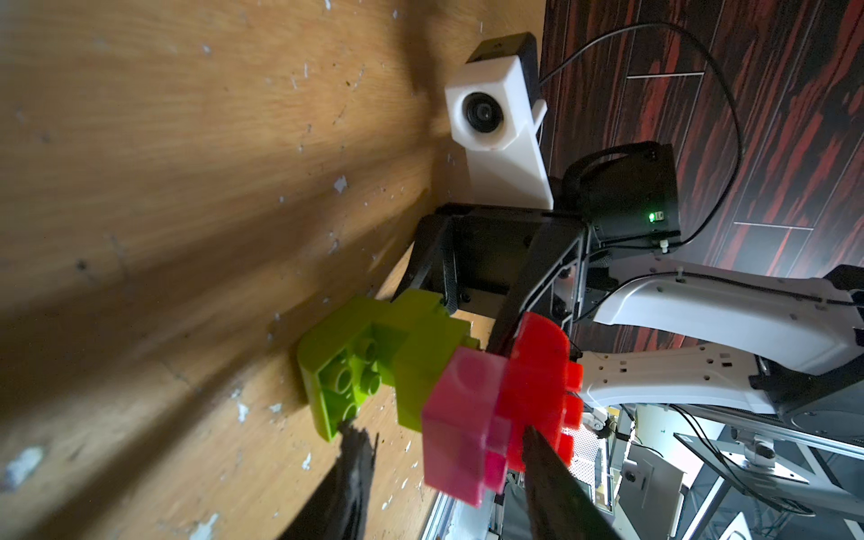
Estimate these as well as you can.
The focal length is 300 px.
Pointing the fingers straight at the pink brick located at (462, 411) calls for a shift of 6 millimeters right and 13 millimeters up.
